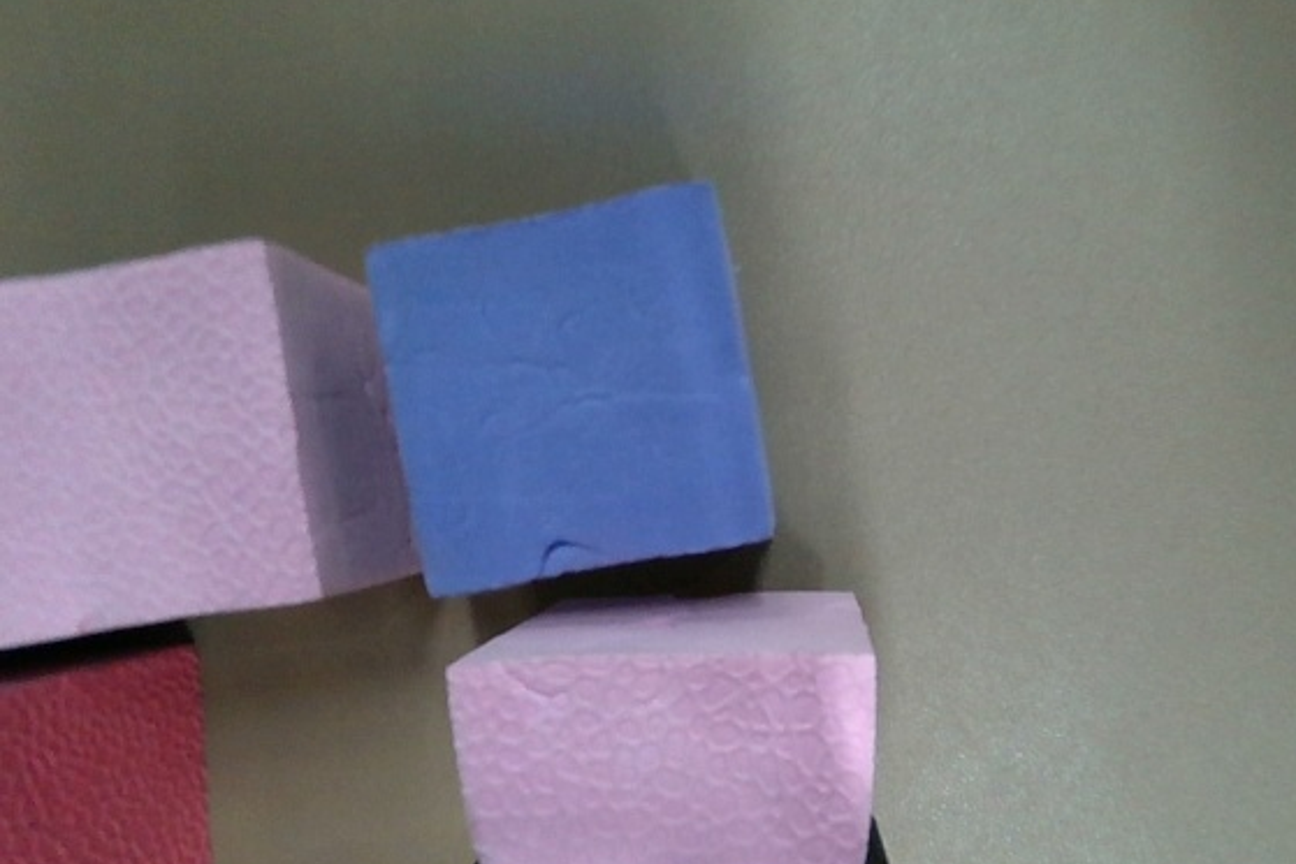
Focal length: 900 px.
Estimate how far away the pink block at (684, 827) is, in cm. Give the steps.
Real span ≈ 5.7 cm
Edges: (470, 829), (867, 826)
Span in the image = √((867 - 470)² + (829 - 826)²) = 397 px
Distance from the camera = focal length · real span / span in the image = 900 · 5.7 / 397 = 12.9 cm
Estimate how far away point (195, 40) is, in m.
0.205
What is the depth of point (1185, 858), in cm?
20.2
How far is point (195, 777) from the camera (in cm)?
20.4
